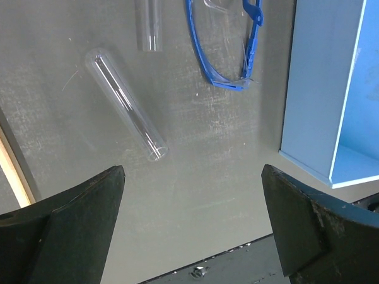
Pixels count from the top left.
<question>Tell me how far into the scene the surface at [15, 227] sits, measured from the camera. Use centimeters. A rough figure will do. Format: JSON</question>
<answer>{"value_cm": 6}</answer>
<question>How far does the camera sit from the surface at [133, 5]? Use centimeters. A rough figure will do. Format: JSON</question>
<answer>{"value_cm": 18}</answer>
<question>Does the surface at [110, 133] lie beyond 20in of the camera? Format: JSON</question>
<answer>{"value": false}</answer>
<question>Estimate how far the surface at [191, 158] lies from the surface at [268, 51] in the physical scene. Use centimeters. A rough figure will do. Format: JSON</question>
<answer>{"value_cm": 12}</answer>
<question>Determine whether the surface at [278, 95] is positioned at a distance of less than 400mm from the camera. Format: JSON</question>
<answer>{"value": true}</answer>
